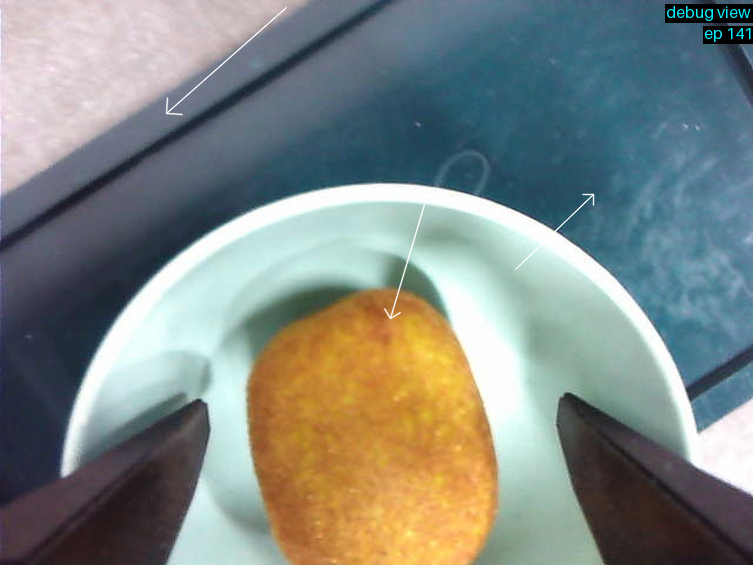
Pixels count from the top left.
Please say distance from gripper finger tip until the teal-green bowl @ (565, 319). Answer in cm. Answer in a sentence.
I estimate 4.6cm.
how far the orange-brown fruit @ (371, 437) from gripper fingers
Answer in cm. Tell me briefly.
roughly 1.5cm
